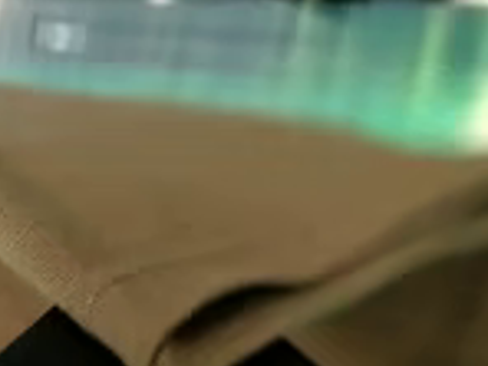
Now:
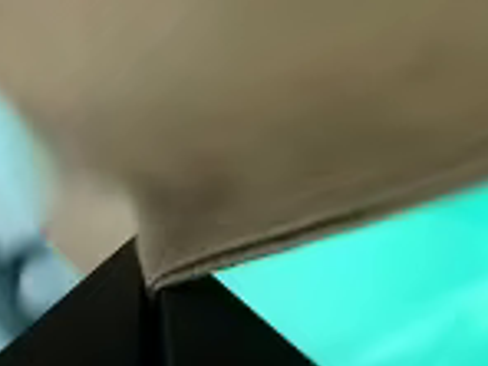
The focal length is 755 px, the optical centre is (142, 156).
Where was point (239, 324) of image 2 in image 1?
on the gripper
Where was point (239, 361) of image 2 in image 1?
on the gripper
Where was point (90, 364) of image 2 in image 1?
on the gripper
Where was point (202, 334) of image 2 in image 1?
on the gripper
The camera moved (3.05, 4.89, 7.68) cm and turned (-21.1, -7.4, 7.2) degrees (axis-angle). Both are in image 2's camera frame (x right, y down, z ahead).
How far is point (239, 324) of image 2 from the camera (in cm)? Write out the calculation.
Match in image 1: it moves with the camera, so can't triangulate
Depth by eye ≈ 14.3 cm
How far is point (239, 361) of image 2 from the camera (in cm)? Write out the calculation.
Match in image 1: it moves with the camera, so can't triangulate
Depth by eye ≈ 13.0 cm
